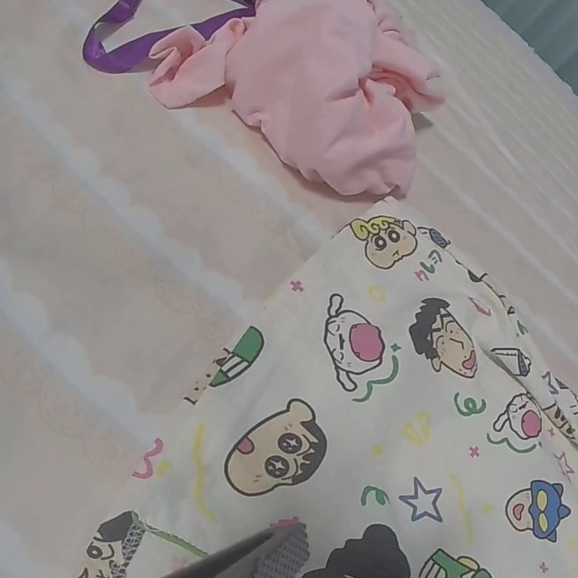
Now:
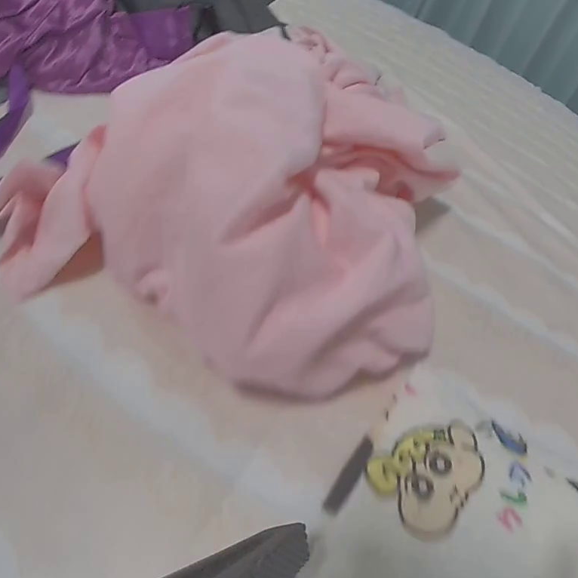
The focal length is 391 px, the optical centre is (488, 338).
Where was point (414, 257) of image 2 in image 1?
[410, 133]
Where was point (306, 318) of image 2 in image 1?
[354, 146]
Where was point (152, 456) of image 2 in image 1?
[253, 199]
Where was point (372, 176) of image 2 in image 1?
[391, 89]
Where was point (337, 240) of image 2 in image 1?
[373, 116]
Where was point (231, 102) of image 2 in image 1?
[331, 32]
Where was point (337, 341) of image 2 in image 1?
[364, 163]
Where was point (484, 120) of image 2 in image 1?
[474, 67]
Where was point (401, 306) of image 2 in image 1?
[398, 157]
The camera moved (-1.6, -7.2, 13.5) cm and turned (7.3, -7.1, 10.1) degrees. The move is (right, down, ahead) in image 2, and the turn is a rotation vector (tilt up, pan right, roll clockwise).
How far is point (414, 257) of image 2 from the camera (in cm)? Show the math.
In image 1: (410, 133)
Lens distortion: too large to triangulate
Estimated depth: about 14.4 cm
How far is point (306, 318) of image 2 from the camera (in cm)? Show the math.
In image 1: (354, 146)
Lens distortion: too large to triangulate
Estimated depth: about 11.8 cm
